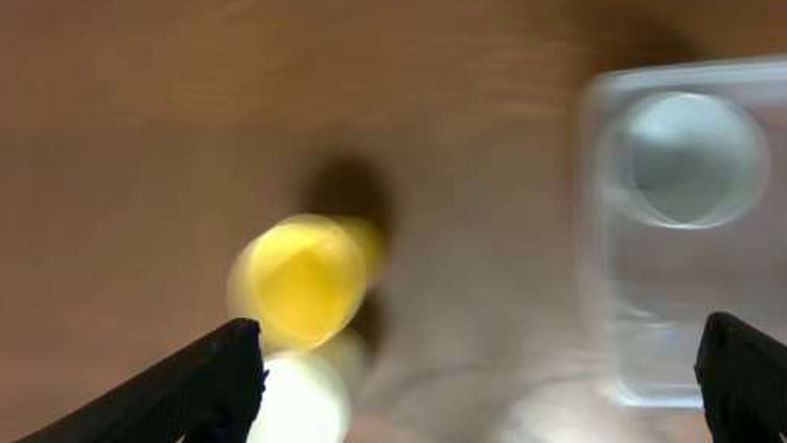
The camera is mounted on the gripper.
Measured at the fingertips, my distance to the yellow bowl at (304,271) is 253 millimetres.
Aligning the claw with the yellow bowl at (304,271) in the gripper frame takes 105 millimetres to the left and 132 millimetres down.
